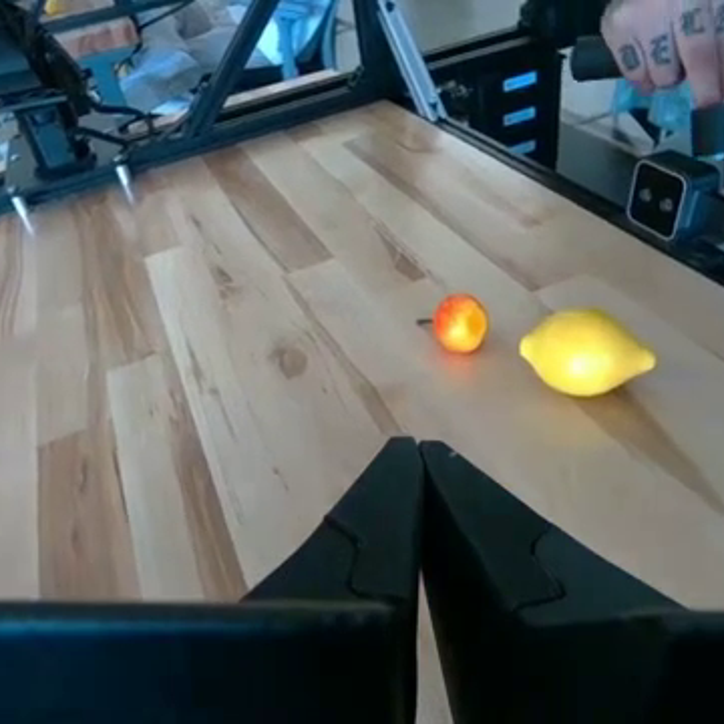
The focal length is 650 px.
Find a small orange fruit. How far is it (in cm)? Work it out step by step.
Location: (461, 322)
Edges: (460, 294), (460, 352)
Apparent span = 352 − 294 = 58 px
Actual span ≈ 3.3 cm
Distance from the camera = focal length × actual span ÷ apparent span = 650 × 3.3 ÷ 58 = 37.0 cm
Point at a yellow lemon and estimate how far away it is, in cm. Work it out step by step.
Location: (582, 350)
Edges: (549, 318), (618, 386)
Apparent span = √((618 − 549)² + (386 − 318)²) = 97 px
Actual span ≈ 4.7 cm
Distance from the camera = focal length × actual span ÷ apparent span = 650 × 4.7 ÷ 97 = 31.5 cm
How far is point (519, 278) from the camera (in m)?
0.43
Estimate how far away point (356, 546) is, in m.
0.07
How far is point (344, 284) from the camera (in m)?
0.46
